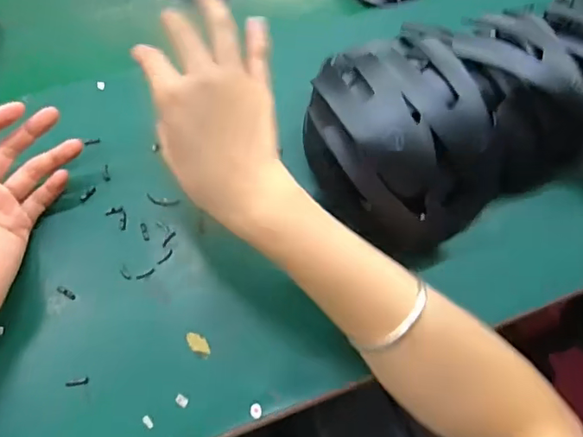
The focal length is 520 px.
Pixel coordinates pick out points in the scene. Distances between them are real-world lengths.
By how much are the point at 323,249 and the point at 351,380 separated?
0.319ft

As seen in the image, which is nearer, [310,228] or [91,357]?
[310,228]

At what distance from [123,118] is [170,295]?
0.16 m

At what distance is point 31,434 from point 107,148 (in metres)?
0.20

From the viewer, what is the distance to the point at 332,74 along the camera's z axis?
0.38 metres

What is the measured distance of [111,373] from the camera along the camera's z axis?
352 millimetres

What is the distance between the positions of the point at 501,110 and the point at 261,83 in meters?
0.18

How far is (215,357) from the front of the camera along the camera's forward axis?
360 millimetres

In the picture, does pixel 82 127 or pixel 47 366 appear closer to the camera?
pixel 47 366

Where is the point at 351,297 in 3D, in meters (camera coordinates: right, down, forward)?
(0.035, 0.045, 0.317)

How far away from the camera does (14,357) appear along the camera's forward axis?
353 mm

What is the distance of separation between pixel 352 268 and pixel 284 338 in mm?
83

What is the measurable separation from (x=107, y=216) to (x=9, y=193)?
0.07 m

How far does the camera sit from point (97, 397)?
346mm

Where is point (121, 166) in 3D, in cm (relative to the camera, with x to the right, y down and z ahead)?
(-13.4, -4.3, 41.0)

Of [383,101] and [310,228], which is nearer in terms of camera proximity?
[310,228]

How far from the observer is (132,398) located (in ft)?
1.14

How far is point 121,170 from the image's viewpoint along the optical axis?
1.339 ft

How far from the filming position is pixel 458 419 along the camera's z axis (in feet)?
1.13

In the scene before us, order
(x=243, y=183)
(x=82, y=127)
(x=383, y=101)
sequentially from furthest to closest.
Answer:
(x=82, y=127)
(x=383, y=101)
(x=243, y=183)

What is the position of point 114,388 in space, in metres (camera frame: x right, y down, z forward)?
(-0.114, 0.107, 0.348)

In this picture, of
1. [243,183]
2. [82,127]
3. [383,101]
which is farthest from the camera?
[82,127]

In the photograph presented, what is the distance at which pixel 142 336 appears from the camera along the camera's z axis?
36.2cm
